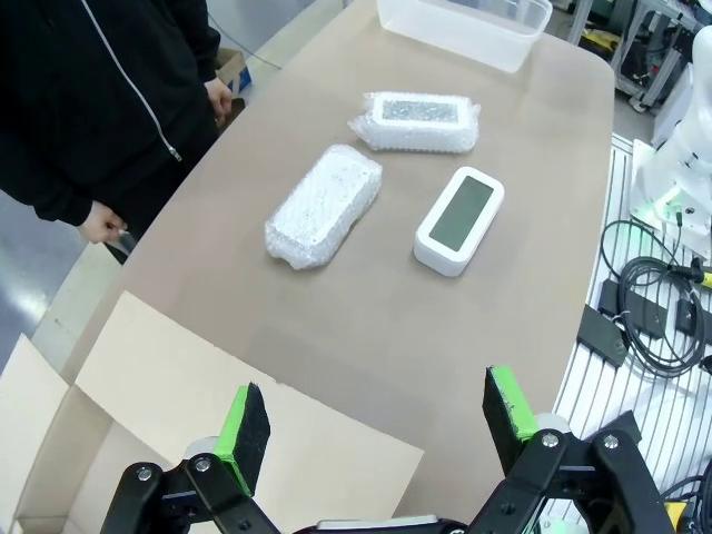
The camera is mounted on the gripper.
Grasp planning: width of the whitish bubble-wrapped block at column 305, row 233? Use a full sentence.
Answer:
To fit around the whitish bubble-wrapped block at column 305, row 233, the fingers should spread 0.085 m.
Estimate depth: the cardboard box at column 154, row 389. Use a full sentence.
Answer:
From the lens, the cardboard box at column 154, row 389 is about 0.342 m away.
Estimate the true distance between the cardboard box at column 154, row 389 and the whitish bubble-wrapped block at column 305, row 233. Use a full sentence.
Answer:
As the crow flies, the cardboard box at column 154, row 389 to the whitish bubble-wrapped block at column 305, row 233 is 0.243 m.
